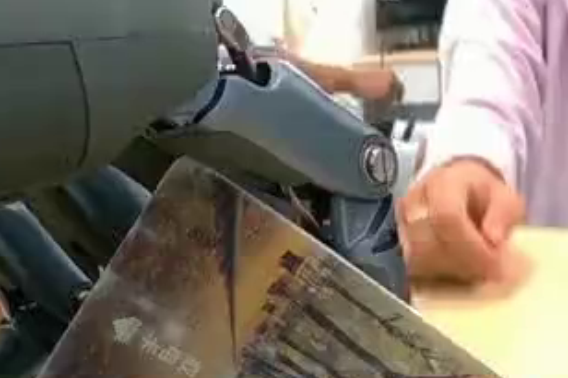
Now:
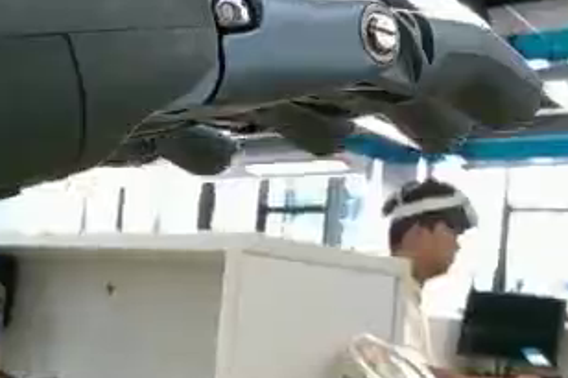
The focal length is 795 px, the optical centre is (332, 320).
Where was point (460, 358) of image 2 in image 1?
[380, 35]
